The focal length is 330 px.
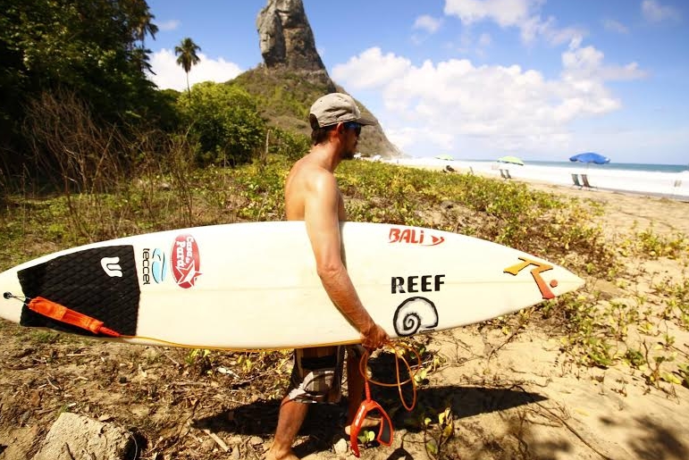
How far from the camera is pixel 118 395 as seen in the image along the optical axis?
2.31 m

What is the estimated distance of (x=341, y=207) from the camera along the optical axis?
1813mm

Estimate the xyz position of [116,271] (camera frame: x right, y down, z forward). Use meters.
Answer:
(-1.37, 0.25, 1.97)

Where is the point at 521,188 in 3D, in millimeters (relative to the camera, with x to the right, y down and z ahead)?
(5224, -1217, 9600)

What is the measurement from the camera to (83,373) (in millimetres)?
2473

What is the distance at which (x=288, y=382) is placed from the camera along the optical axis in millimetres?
2593

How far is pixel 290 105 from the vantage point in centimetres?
6616

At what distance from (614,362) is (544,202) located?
5746 millimetres

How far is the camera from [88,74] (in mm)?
12522

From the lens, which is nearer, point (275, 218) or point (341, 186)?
point (275, 218)

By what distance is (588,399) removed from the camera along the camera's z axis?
95.2 inches

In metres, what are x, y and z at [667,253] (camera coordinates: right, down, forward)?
(5.25, 0.38, 5.28)

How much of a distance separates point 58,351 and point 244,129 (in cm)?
2004

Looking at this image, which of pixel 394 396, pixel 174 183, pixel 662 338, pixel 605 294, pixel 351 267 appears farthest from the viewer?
pixel 174 183

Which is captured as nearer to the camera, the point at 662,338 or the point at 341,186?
the point at 662,338

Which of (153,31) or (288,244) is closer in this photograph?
(288,244)

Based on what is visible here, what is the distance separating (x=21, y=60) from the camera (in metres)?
10.7

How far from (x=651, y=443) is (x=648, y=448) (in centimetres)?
6

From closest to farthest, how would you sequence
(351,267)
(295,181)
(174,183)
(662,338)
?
(295,181) → (351,267) → (662,338) → (174,183)

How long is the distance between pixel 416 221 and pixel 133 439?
4.40 metres

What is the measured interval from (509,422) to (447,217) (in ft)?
14.5

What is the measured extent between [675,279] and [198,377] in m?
6.05

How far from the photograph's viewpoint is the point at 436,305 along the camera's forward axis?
2.18 metres
